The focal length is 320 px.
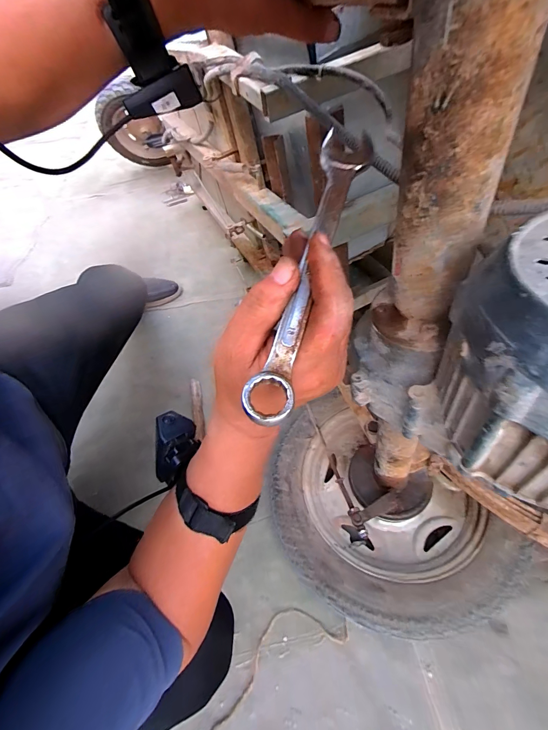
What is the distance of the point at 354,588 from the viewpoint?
19.09 inches

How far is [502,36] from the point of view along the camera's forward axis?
13.4cm

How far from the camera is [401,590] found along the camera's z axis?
1.549 ft

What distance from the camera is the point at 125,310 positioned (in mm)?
608

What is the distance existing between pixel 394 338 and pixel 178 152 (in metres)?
1.24

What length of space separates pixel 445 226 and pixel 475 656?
646mm

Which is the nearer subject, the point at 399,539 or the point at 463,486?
the point at 463,486

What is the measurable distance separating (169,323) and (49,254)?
0.68m

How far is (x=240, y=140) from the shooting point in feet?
2.13

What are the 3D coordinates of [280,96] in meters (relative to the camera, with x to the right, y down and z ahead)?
(0.007, -0.301, 0.358)

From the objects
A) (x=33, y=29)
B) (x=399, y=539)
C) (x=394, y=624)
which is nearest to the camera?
(x=33, y=29)

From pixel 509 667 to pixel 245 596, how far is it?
0.41m

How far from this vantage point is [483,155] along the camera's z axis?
16.8 centimetres

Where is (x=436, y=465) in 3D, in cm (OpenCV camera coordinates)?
(26.8, 16.6, 52.5)

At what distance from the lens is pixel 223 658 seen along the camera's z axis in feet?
1.10

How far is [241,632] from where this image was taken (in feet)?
1.71

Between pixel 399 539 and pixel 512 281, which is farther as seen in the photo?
pixel 399 539

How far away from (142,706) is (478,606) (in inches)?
17.84

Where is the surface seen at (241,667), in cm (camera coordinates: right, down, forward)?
(-5.1, 47.1, 49.7)

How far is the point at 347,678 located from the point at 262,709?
0.13 m

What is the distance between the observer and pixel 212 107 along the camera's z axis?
0.69 metres

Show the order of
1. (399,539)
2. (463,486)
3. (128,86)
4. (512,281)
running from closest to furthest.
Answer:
(512,281), (463,486), (399,539), (128,86)

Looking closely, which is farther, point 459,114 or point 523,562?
point 523,562
